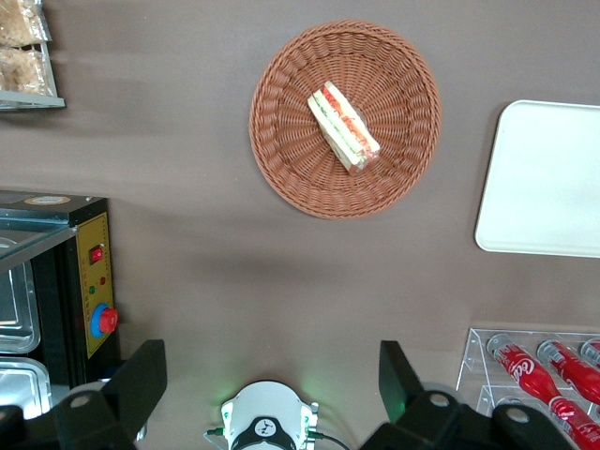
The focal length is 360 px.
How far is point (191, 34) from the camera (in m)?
0.563
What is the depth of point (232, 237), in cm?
65.9
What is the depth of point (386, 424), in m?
0.086
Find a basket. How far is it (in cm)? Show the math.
Pixel: (380, 72)
Edges: (345, 21), (345, 217)
Size in pixels = 217 - 21 = 196 px
True size ≈ 29.0 cm
Depth = focal length · true size / size in pixels = 360 · 29.0 / 196 = 53.3 cm
